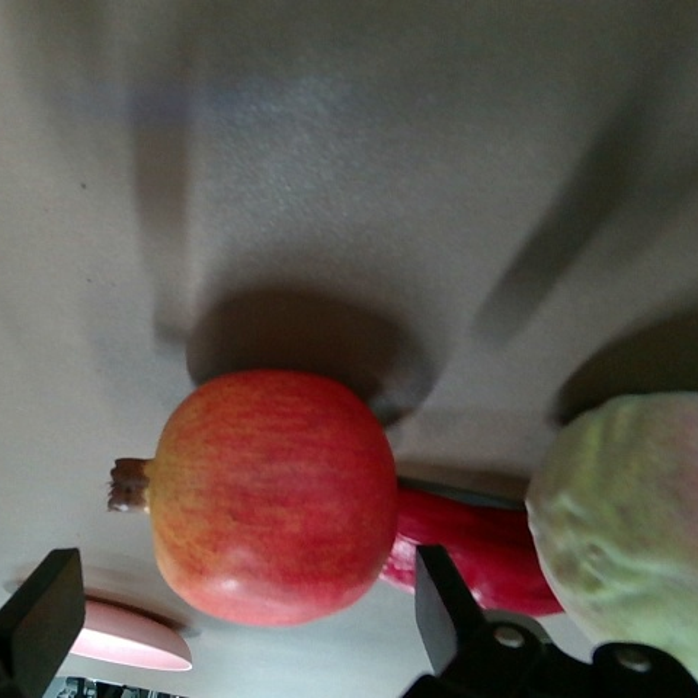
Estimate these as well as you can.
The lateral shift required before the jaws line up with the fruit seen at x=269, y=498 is 0.6 centimetres to the right.
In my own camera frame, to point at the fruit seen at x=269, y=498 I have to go up.
